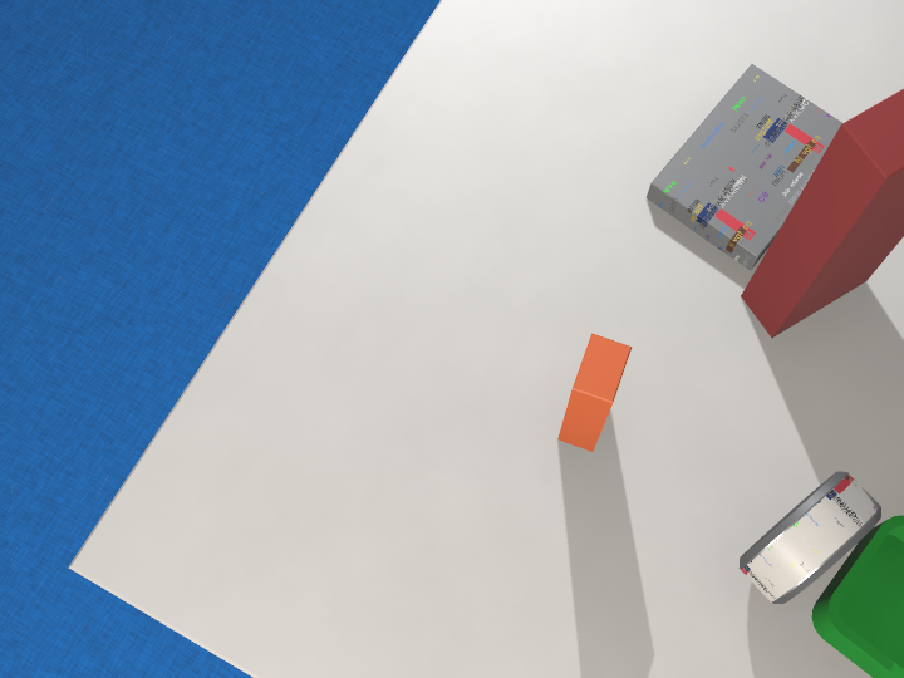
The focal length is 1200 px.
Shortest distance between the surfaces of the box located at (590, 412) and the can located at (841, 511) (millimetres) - 109 millimetres
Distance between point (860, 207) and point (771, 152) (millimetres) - 210 millimetres
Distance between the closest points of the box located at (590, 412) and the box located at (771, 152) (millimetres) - 134 millimetres
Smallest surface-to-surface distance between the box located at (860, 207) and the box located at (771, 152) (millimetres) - 11 millimetres
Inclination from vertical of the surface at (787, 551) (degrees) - 52 degrees
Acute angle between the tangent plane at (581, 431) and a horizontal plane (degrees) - 90 degrees
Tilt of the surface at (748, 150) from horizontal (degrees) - 0 degrees
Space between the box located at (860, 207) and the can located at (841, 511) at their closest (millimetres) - 103 millimetres
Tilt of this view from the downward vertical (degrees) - 20 degrees
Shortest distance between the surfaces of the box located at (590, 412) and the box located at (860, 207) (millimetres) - 116 millimetres
